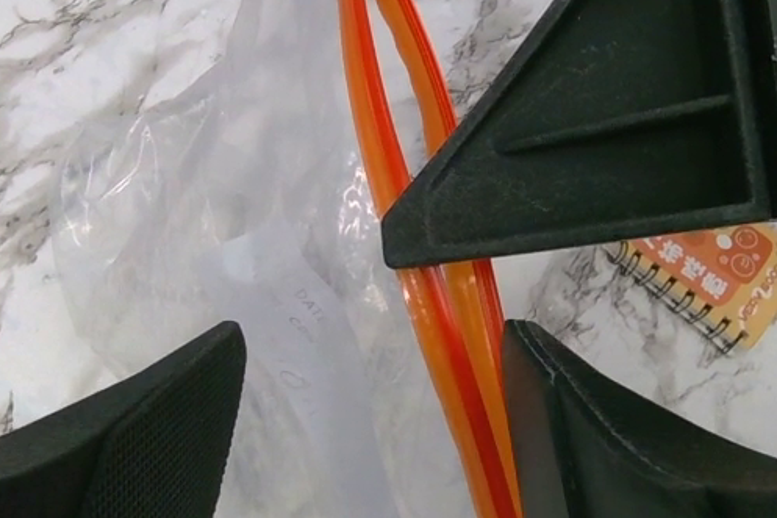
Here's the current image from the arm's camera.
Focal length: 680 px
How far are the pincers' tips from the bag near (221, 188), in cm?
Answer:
Around 30.7 cm
